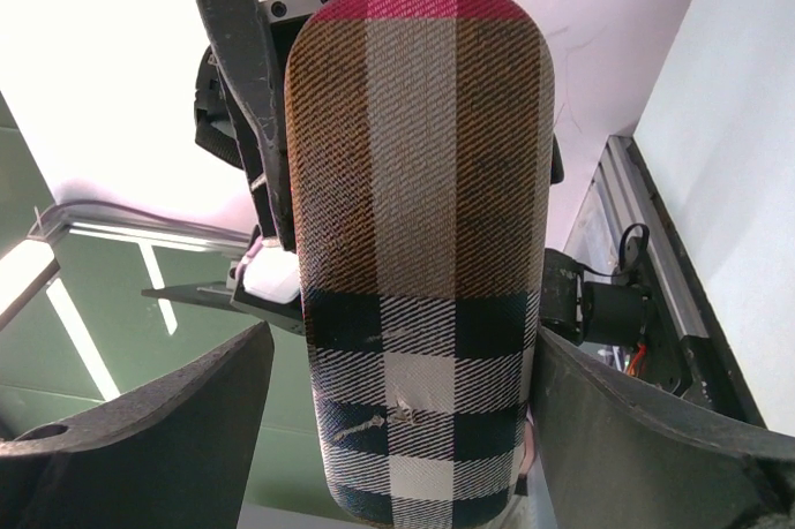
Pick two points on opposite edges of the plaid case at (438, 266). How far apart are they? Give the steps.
Real size: about 5.7 cm
Endpoints: (301, 266), (541, 266)
Size in the image = 541 - 301 = 240 px
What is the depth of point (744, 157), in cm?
38.7
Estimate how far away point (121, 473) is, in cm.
6.8
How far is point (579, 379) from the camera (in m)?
0.102
